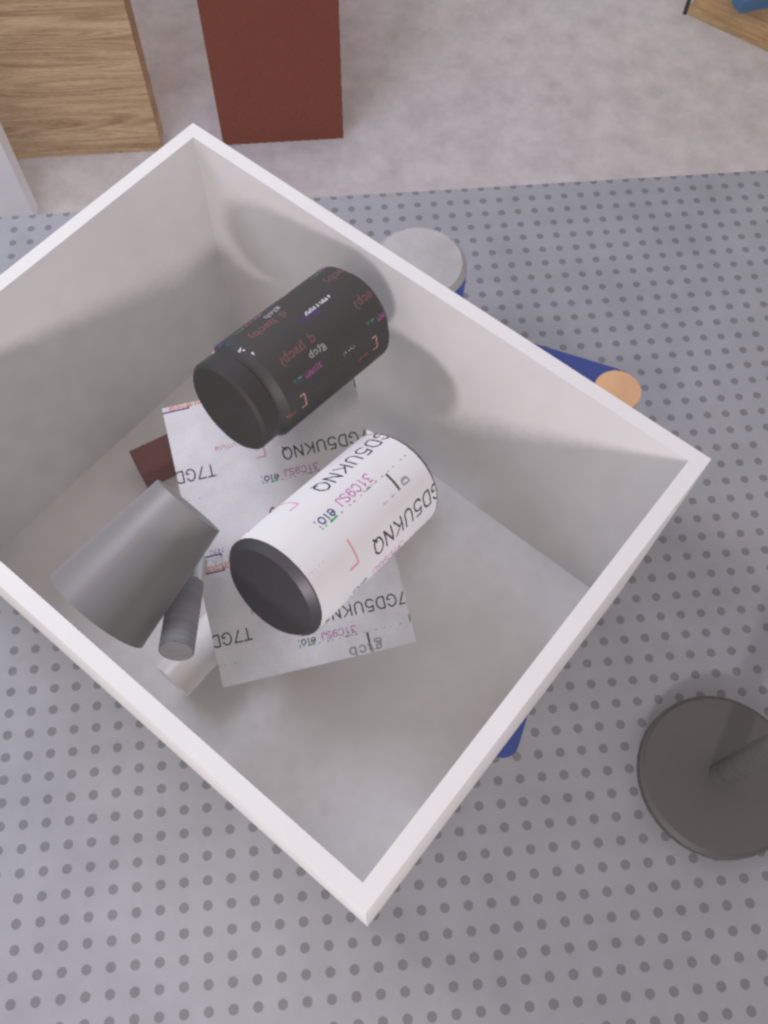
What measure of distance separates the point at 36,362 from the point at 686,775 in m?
0.526

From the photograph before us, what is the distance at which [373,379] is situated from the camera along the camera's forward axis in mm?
701

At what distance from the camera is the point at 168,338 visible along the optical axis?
73.4cm

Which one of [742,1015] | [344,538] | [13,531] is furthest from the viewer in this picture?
[13,531]

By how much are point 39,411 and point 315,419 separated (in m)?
0.205

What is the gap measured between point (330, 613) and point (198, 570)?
113 mm

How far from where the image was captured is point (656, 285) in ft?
2.773

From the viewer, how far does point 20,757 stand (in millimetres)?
659

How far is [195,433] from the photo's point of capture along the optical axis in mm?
608

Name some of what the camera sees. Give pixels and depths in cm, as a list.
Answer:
- block (154, 460): 73.1 cm
- cup (136, 564): 52.4 cm

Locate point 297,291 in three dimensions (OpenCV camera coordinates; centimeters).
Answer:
(-5.3, -13.4, 56.6)

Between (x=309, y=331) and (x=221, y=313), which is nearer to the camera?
(x=309, y=331)

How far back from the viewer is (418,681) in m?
0.683

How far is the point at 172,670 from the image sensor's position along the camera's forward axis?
2.094ft

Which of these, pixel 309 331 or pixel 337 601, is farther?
pixel 309 331

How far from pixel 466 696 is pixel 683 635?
0.173 metres

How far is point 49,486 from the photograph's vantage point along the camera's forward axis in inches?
28.53

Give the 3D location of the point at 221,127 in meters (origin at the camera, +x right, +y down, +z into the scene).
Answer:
(-0.358, -0.848, 2.054)
